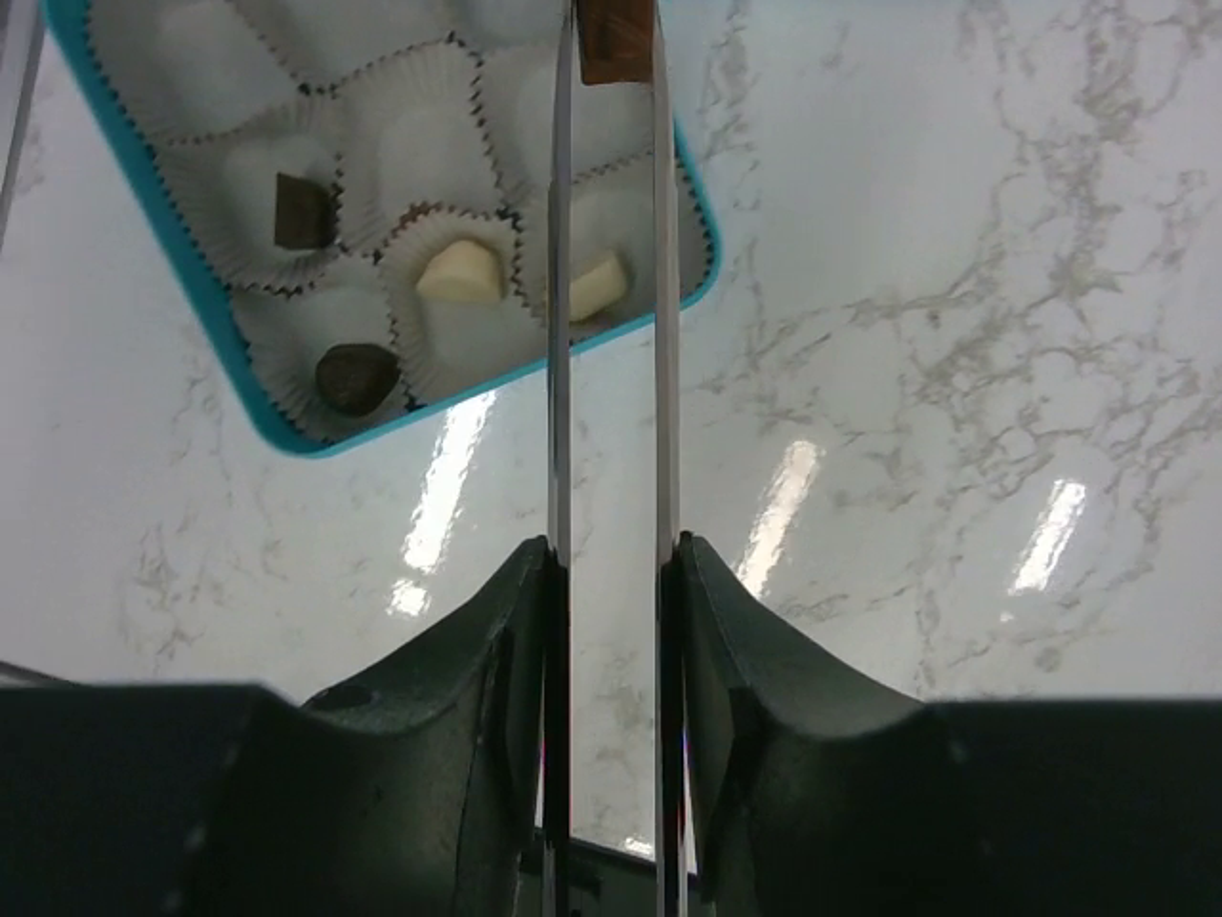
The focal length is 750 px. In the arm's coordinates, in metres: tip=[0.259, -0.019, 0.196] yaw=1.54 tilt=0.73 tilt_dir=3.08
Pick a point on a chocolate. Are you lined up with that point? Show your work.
Chocolate: at (354, 373)
Going straight down, the gripper lands at: (606, 439)
Gap right in the picture ≈ -0.104 m
Gap up in the picture ≈ 0.031 m
Picture right, in the arm's axes = (cos(yaw), sin(yaw)) = (cos(1.54), sin(1.54)) = (0.031, 1.000)
Picture up, in the arm's axes = (-sin(yaw), cos(yaw)) = (-1.000, 0.031)
Move = gap right × picture right + gap up × picture up = -0.104 × (0.031, 1.000) + 0.031 × (-1.000, 0.031) = (-0.034, -0.103) m
New position = tip + move = (0.259, -0.019) + (-0.034, -0.103) = (0.225, -0.122) m
Length of the move = √((-0.034)² + (-0.103)²) = 0.108 m
Lined up (within 0.02 m)? 0.108 ≥ 0.02, so no
